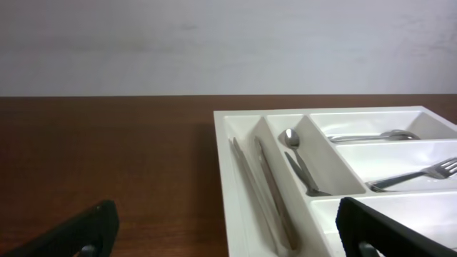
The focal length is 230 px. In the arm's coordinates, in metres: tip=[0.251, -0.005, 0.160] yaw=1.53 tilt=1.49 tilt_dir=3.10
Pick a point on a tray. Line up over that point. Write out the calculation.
Tray: at (345, 164)
Where the gripper would land: below the image
Gap right in the image ≈ 0.167 m
Gap up in the image ≈ 0.187 m
Image right, in the arm's axes = (cos(yaw), sin(yaw)) = (cos(1.53), sin(1.53)) = (0.041, 0.999)
Image up, in the arm's axes = (-sin(yaw), cos(yaw)) = (-0.999, 0.041)
Move = gap right × image right + gap up × image up = 0.167 × (0.041, 0.999) + 0.187 × (-0.999, 0.041) = (-0.180, 0.175) m
Goal = tip + move = (0.251, -0.005) + (-0.180, 0.175) = (0.071, 0.170) m
Length of the move = √((-0.180)² + 0.175²) = 0.251 m
Already lined up (within 0.02 m)? 0.251 ≥ 0.02, so no
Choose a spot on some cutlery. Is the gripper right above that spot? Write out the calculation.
Cutlery: at (290, 136)
Where the gripper would land: below the image
Gap right in the image ≈ 0.126 m
Gap up in the image ≈ 0.318 m
Image right, in the arm's axes = (cos(yaw), sin(yaw)) = (cos(1.53), sin(1.53)) = (0.041, 0.999)
Image up, in the arm's axes = (-sin(yaw), cos(yaw)) = (-0.999, 0.041)
Move = gap right × image right + gap up × image up = 0.126 × (0.041, 0.999) + 0.318 × (-0.999, 0.041) = (-0.313, 0.139) m
Goal = tip + move = (0.251, -0.005) + (-0.313, 0.139) = (-0.062, 0.134) m
Length of the move = √((-0.313)² + 0.139²) = 0.342 m
Lined up (within 0.02 m)? 0.342 ≥ 0.02, so no
